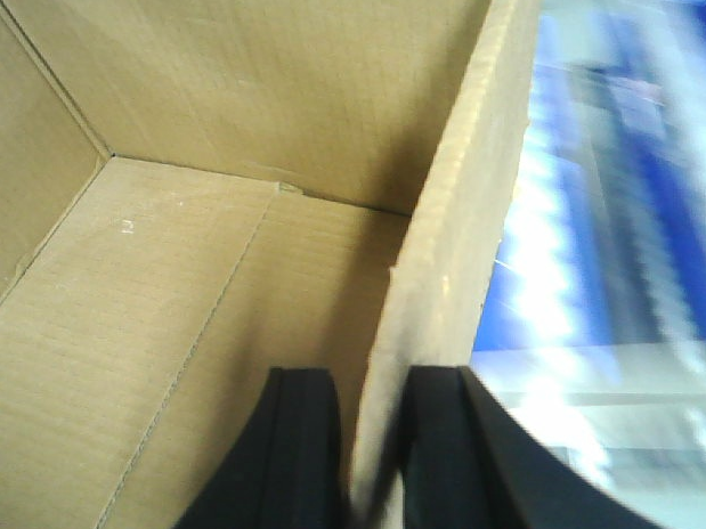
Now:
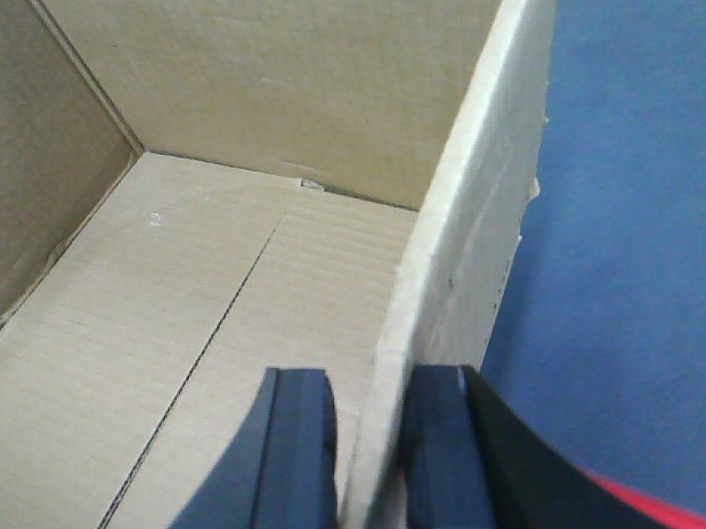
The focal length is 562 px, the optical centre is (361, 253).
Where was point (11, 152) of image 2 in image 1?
out of view
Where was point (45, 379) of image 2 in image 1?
[21, 403]
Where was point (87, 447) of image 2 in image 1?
[69, 475]
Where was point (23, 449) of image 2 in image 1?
[1, 478]
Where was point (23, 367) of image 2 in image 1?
out of view
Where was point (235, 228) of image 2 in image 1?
[217, 240]
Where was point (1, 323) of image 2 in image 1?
out of view
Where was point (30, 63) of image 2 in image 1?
out of view
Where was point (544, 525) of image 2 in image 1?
on the gripper
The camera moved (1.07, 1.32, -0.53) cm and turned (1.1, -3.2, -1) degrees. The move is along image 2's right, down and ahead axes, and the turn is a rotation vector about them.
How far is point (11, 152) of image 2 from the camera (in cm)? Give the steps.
Match in image 1: out of view, so can't triangulate
Depth by eye ~ 33.9 cm
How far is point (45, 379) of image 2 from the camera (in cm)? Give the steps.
Match in image 1: (21, 403)
Lens distortion: small
With the camera's turn undone = (21, 403) rotated by (-1.1, 3.2, 1) degrees = (58, 404)
Parallax in y = 404 - 379 = 25 px
Pixels from centre = 404 - 253 = 151 px
Depth = (focal length * move down - pixels from centre * move ahead) / parallax = (562 * 1.32 - 151 * (-0.53)) / 25 = (741.84 - (-80.03)) / 25 = 821.87 / 25 = 32.9 cm
